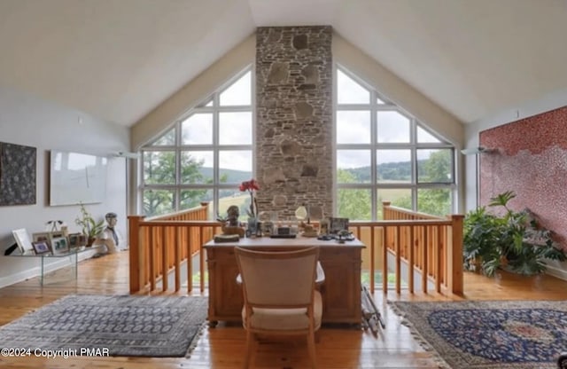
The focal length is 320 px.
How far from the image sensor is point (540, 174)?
4.82 meters

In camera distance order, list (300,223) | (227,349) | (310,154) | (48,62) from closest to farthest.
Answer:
(227,349) → (300,223) → (48,62) → (310,154)

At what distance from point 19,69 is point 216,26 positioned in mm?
3124

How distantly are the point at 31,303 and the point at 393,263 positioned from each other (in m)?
5.45

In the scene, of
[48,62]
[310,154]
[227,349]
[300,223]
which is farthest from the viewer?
[310,154]

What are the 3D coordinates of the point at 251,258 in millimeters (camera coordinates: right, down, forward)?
(-207, 474, 2047)

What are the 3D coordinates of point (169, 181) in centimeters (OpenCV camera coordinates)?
(-268, -7, 752)

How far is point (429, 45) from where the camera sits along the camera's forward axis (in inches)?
212

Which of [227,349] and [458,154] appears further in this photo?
[458,154]

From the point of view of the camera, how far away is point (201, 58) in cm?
654

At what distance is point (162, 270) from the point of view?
3912 millimetres

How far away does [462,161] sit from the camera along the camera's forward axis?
7184mm

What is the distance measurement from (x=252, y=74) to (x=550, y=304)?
6483 mm

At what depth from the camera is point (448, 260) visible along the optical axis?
12.3 feet

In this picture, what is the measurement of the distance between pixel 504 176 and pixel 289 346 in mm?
5245

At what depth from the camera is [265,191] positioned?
6.86 m

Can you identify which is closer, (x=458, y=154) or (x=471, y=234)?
(x=471, y=234)

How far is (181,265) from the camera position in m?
5.18

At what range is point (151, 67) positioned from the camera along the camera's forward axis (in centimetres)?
577

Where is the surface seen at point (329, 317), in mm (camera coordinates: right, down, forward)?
(403, 1178, 2818)

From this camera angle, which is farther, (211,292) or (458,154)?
(458,154)

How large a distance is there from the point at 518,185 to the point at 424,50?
109 inches

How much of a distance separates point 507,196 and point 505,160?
838 mm
